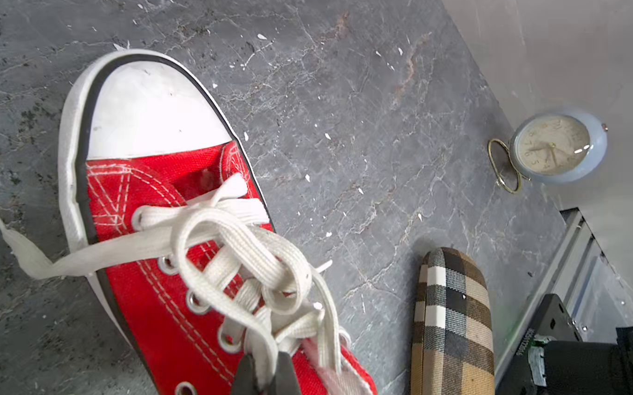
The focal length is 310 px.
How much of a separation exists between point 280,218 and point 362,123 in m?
0.144

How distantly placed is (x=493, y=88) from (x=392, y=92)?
311 millimetres

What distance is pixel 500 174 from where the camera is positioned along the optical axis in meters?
0.469

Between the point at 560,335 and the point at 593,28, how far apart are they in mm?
395

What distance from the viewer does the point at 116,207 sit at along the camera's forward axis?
109 millimetres

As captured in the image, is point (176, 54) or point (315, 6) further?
point (315, 6)

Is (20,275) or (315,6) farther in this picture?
(315,6)

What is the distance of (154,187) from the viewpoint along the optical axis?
4.67 inches

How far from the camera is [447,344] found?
260mm

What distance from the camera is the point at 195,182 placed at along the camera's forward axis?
0.137 metres

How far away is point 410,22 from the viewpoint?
45.5cm

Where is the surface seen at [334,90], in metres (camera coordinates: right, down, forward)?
(0.015, -0.100, 0.320)

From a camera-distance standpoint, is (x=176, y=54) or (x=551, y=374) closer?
(x=176, y=54)

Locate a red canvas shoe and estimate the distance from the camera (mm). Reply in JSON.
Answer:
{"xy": [158, 204], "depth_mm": 116}

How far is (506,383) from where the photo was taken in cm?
32.0

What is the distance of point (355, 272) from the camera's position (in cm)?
26.7

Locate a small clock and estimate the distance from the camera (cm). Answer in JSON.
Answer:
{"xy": [553, 146], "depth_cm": 43.1}

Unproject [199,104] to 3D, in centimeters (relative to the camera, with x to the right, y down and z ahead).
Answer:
(-6.4, -4.7, 16.2)

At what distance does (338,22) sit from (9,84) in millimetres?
310
